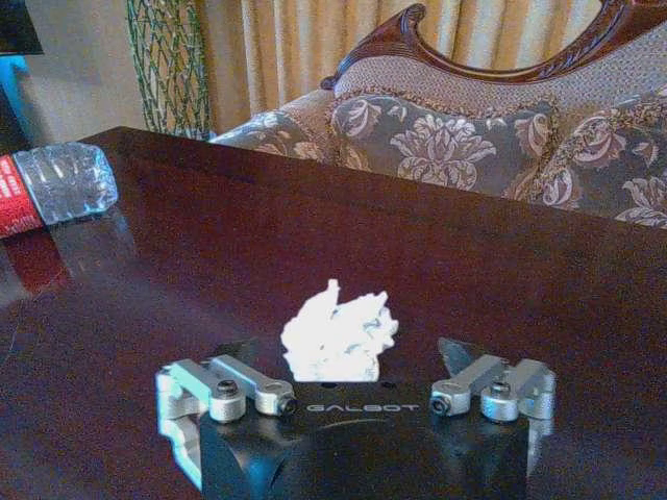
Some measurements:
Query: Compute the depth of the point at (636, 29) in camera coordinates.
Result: 46.1 in.
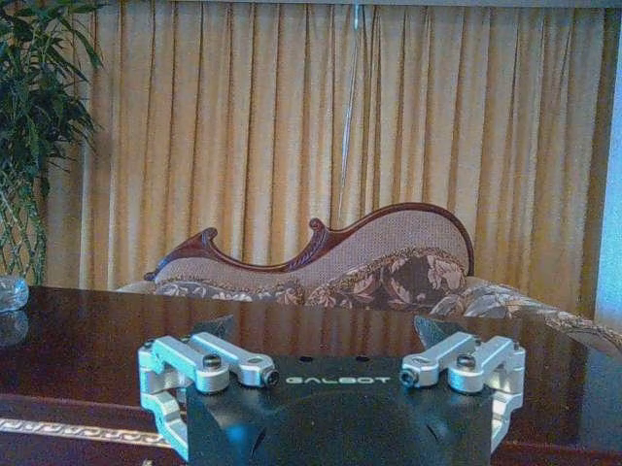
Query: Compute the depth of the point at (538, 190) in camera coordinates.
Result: 95.7 in.
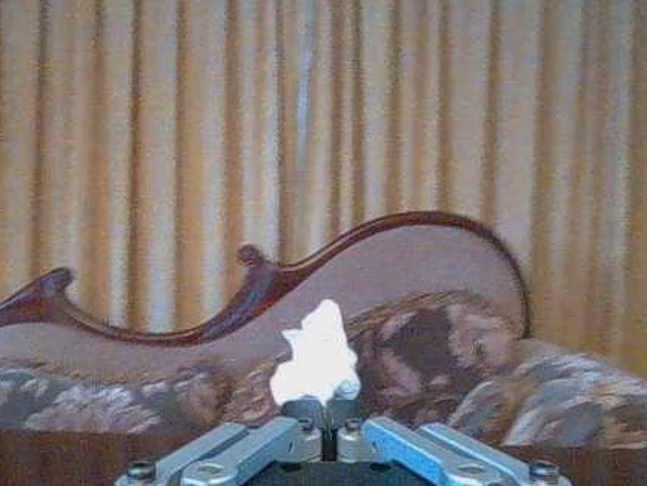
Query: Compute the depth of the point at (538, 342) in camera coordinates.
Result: 63.7 in.
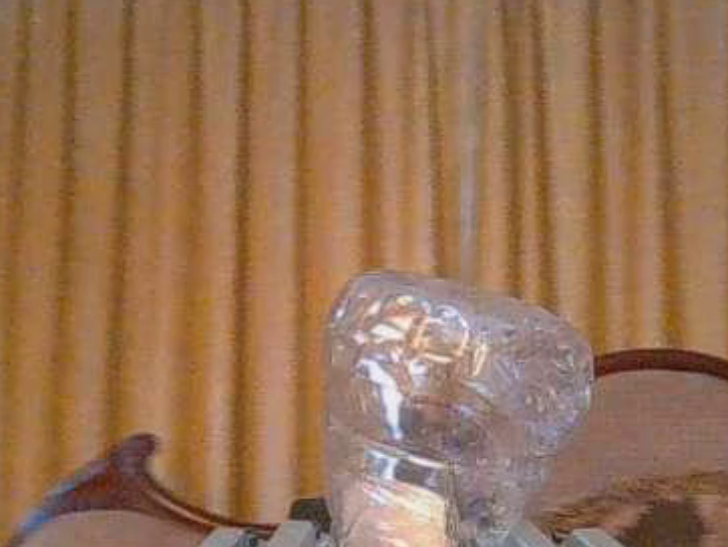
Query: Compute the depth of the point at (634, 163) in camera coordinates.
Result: 82.7 in.
